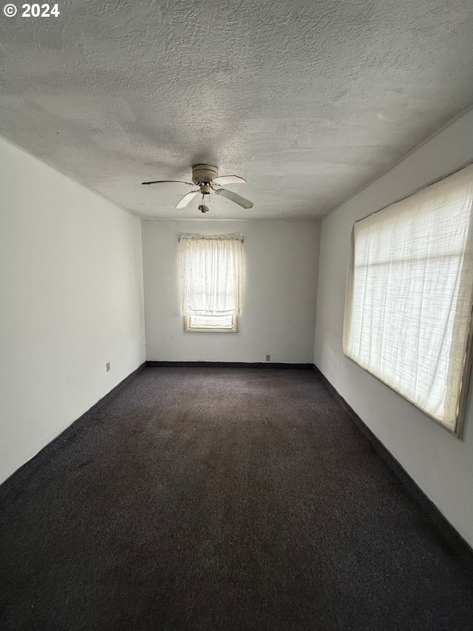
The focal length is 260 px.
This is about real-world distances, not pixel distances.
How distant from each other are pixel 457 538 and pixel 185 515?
1545 mm

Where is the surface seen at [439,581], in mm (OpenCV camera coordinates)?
(1008, 1318, 1290)

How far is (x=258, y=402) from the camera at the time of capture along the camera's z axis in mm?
3178

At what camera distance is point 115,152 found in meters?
1.90

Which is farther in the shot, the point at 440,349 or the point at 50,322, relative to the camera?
the point at 50,322

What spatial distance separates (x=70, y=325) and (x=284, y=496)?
2.31 metres

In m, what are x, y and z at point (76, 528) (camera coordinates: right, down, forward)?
(-0.95, 1.26, 1.54)

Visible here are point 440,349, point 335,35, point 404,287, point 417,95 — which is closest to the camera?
point 335,35

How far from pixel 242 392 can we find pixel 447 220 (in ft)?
9.04

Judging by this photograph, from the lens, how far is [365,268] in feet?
8.30

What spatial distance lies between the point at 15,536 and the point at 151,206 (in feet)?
10.6

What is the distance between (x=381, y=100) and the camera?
4.41 feet

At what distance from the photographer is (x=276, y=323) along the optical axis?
427 cm

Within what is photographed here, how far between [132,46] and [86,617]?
2406mm

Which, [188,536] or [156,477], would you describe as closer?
[188,536]

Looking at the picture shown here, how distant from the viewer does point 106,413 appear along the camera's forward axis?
2902mm

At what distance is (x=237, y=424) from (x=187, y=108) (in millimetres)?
2610

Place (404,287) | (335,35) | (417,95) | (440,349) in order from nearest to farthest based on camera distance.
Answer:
(335,35), (417,95), (440,349), (404,287)

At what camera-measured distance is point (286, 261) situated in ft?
13.6

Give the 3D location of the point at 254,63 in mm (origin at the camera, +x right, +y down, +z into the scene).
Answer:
(78, -1084, 1117)

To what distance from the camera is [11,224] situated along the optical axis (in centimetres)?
180

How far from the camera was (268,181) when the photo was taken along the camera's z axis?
8.16ft

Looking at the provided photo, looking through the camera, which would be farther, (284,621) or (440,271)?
(440,271)
